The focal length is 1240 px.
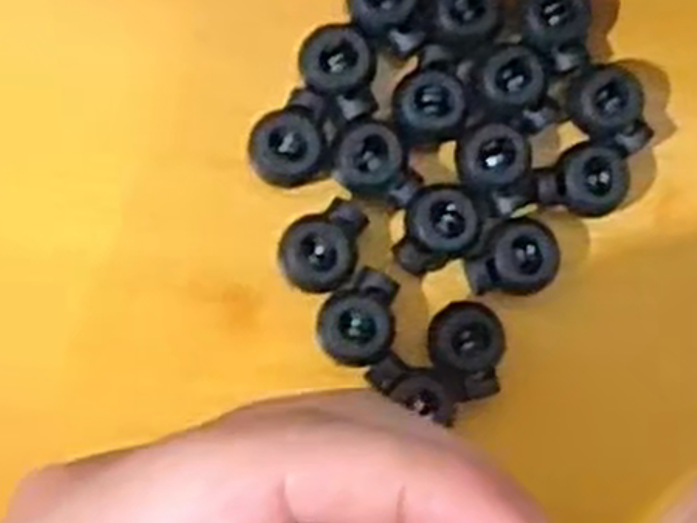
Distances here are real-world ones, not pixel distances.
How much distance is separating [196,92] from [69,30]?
31 mm

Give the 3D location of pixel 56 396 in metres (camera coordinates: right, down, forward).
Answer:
(-0.067, 0.031, 0.288)

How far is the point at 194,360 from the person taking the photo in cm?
28.7

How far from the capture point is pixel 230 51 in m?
0.280

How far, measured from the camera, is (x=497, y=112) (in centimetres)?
28.6

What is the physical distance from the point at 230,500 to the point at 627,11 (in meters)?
0.179

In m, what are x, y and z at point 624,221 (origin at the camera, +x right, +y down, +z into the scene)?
(0.067, -0.010, 0.296)

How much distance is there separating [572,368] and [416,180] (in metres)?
0.058

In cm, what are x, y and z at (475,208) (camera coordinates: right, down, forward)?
(2.9, -1.2, 28.3)

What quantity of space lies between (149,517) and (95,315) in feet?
0.384

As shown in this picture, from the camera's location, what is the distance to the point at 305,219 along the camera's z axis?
28.1 cm

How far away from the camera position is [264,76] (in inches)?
11.12

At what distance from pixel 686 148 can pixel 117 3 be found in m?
0.139

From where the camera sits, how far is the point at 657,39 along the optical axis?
300mm

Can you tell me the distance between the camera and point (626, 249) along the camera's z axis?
29.5 centimetres

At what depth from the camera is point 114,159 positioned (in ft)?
0.923

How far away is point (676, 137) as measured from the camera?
0.299m

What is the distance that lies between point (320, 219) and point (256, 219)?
15 millimetres
